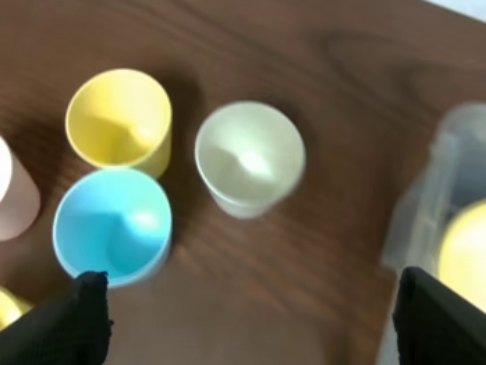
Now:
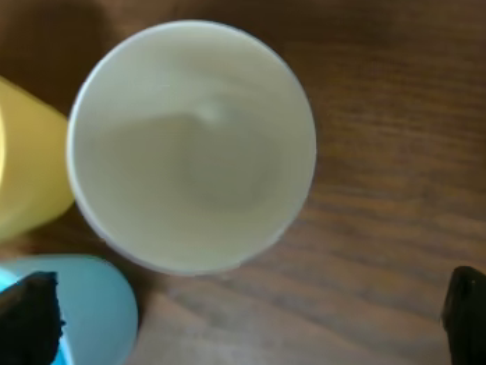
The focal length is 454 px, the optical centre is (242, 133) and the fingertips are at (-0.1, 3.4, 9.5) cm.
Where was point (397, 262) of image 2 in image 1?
[320, 270]
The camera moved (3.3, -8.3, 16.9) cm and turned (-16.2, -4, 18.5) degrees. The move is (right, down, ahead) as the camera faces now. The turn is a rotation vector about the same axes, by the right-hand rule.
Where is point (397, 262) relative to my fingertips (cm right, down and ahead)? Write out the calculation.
Same point in image 1: (320, 270)
Lens distortion: small
With the camera's turn undone = (320, 270) rotated by (16.2, 4, -18.5) degrees = (368, 105)
Shift in y = 105 - 262 = -157 px
Pixels from centre = 105 - 133 = -28 px
Depth = (focal length × move down - pixels from centre × move ahead) / shift = (454 × (-8.3) - (-28) × 16.9) / (-157) = (-3768.2 - (-473.2)) / (-157) = -3295 / (-157) = 21.0 cm
Right of the camera = (x - centre x) × depth / focal length = (397 - 242) × 21.0 / 454 = 7.2 cm
Down from the camera = (y - centre y) × depth / focal length = (262 - 133) × 21.0 / 454 = 6.0 cm
From the fingertips = (right, down, depth) - fingertips = (7.2, 6.0, 21.0) - (-0.1, 3.4, 9.5) = (7.3, 2.6, 11.5) cm
Between the fingers? no
